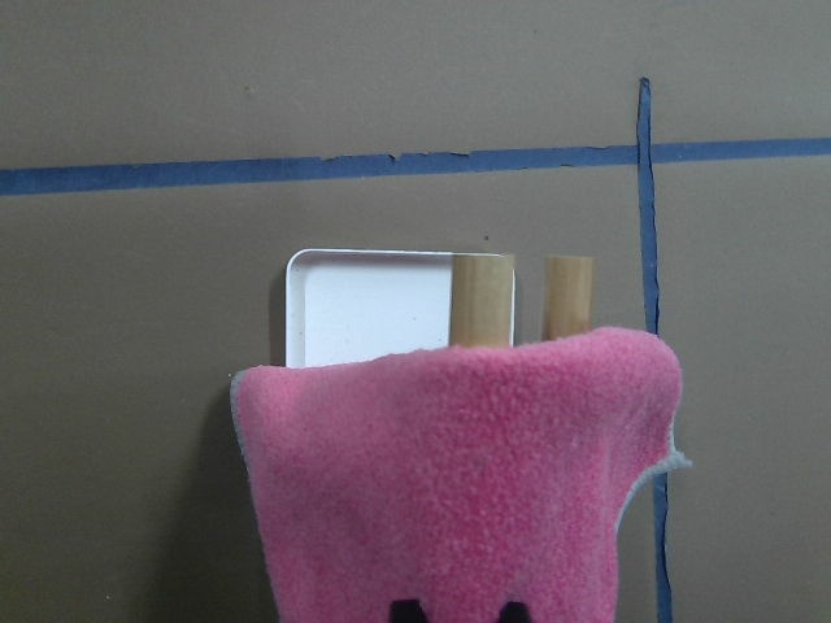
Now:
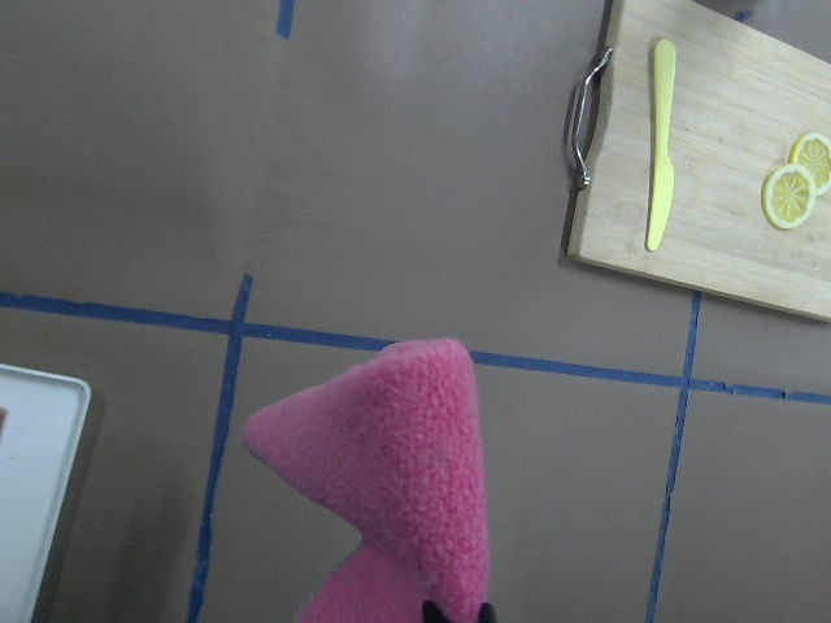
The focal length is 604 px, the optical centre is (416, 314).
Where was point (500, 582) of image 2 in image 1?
out of view
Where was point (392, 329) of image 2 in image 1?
[810, 120]
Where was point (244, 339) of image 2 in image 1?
[655, 165]
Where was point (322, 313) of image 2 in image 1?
[733, 114]
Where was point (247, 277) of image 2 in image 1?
[644, 81]
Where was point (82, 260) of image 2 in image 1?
[458, 93]
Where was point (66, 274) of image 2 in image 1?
[444, 116]
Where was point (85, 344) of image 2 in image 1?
[484, 208]
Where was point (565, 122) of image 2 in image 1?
out of view
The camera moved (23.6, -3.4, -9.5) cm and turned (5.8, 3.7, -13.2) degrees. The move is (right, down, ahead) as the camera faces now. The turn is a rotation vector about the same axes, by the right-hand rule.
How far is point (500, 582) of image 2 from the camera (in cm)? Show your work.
Match in image 1: out of view, so can't triangulate
Estimated depth ~ 50.1 cm
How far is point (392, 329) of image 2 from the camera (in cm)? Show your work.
Match in image 1: (810, 120)
Lens distortion: small
Without the rotation = (810, 120) rotated by (-5.8, -3.7, 13.2) degrees = (775, 275)
Parallax in x = 775 - 392 = 383 px
Pixels from centre = 775 - 416 = 359 px
Depth = (focal length * move right - pixels from centre * move ahead) / parallax = (604 * 23.6 - 359 * (-9.5)) / 383 = (14254.4 - (-3410.5)) / 383 = 17664.9 / 383 = 46.1 cm
